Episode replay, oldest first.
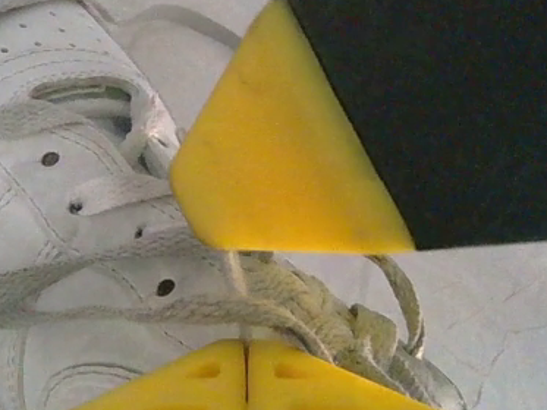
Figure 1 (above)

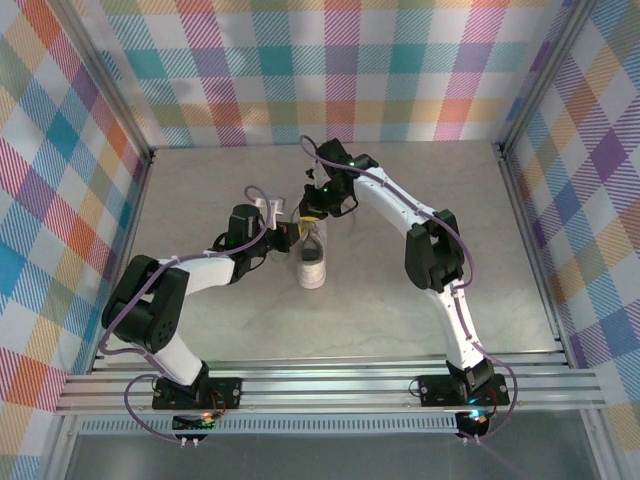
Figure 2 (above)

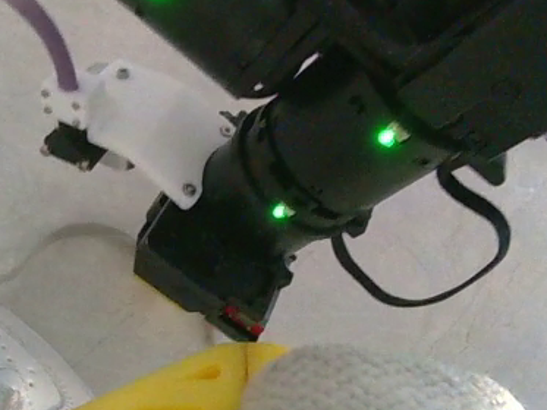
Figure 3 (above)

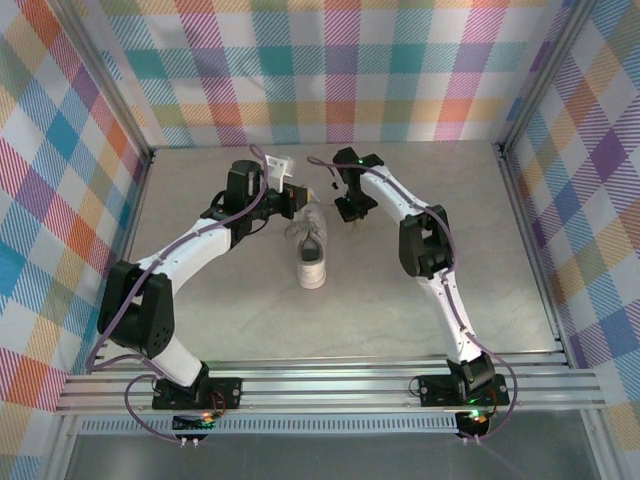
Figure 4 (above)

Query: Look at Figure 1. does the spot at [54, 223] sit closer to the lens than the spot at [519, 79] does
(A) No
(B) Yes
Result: (A)
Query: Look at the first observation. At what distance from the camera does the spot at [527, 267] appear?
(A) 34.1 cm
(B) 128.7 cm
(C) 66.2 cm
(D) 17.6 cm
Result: (A)
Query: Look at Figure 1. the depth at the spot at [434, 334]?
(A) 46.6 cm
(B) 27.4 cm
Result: (B)
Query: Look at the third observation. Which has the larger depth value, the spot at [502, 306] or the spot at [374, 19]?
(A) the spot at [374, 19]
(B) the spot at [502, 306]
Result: (B)
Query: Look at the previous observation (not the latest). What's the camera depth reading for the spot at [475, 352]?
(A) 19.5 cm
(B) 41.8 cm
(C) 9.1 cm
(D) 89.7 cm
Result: (B)
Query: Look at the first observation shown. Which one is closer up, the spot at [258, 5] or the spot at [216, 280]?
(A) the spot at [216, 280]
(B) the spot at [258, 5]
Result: (A)
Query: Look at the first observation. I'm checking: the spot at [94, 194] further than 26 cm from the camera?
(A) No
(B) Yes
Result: (A)
